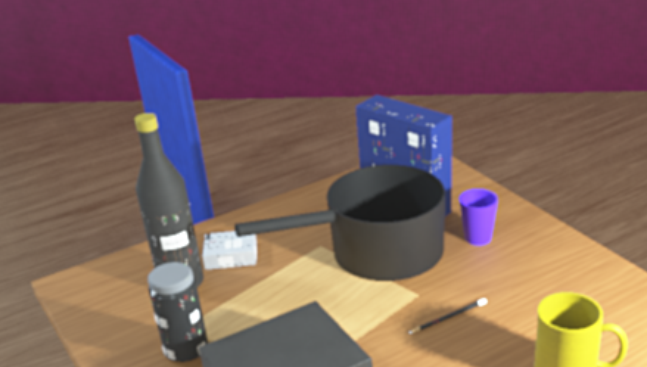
Weighing the surface at (516,285) against the surface at (553,322) for camera distance, the nearer is the surface at (553,322).
The pot at (376,202) appears at a camera distance of 1.6 meters.
Measured from the camera, the box at (229,251) is 1.5 meters away.
The surface at (599,326) lies at roughly 1.1 meters from the camera.
The segment joining the box at (229,251) and the pot at (376,202) has a length of 0.3 meters.
The range from the camera to the surface at (255,339) is 1.2 meters.
